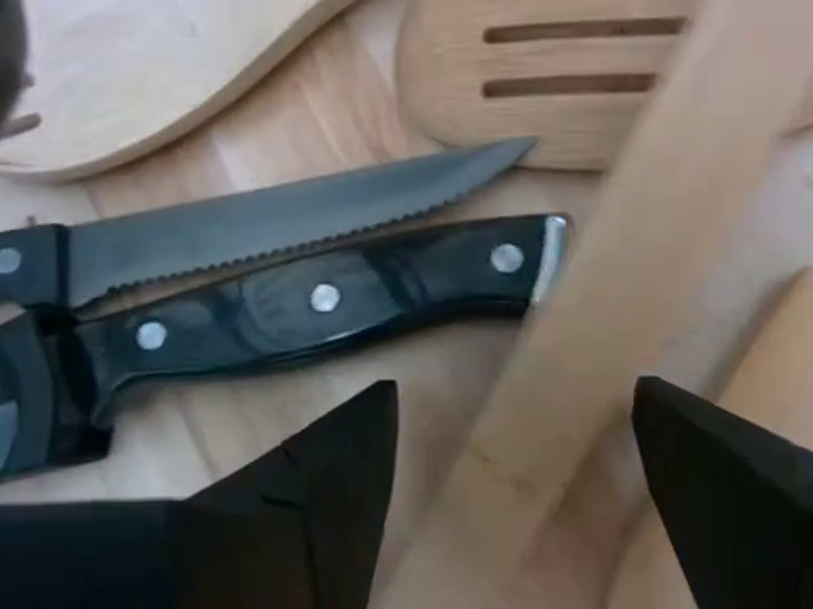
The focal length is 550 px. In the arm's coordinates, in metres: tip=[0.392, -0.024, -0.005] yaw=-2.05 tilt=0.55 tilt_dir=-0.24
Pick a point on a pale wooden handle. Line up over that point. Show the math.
Pale wooden handle: at (573, 339)
Where the gripper would land: (525, 405)
Gap right in the picture ≈ 0.010 m
Gap up in the picture ≈ 0.013 m
Picture right, in the arm's axes = (cos(yaw), sin(yaw)) = (cos(-2.05), sin(-2.05)) = (-0.461, -0.887)
Picture up, in the arm's axes = (-sin(yaw), cos(yaw)) = (0.887, -0.461)
Move = gap right × picture right + gap up × picture up = 0.010 × (-0.461, -0.887) + 0.013 × (0.887, -0.461) = (0.007, -0.015) m
Target = tip + move = (0.392, -0.024) + (0.007, -0.015) = (0.399, -0.039) m
Length of the move = √(0.007² + (-0.015)²) = 0.017 m
Lined up to begin with (within 0.02 m)? 0.017 < 0.02, so yes
